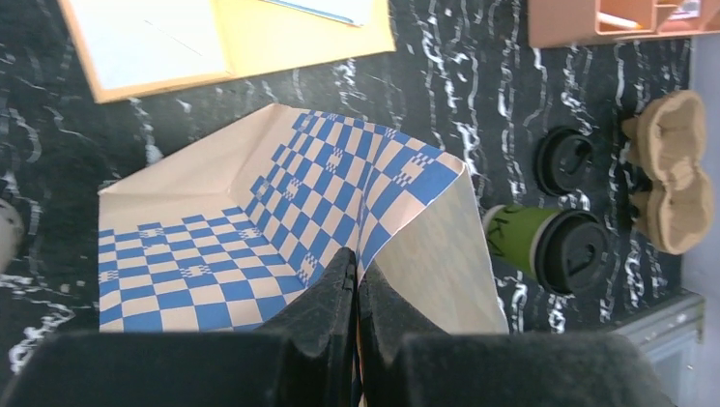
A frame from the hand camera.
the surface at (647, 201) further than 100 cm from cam No
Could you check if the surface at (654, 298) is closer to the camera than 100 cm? Yes
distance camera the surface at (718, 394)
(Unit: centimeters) Approx. 71.6 cm
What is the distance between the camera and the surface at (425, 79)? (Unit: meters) Approx. 0.439 m
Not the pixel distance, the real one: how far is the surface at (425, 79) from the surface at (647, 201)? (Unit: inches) Approx. 14.7 in
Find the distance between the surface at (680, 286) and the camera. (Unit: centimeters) Approx. 69.3 cm
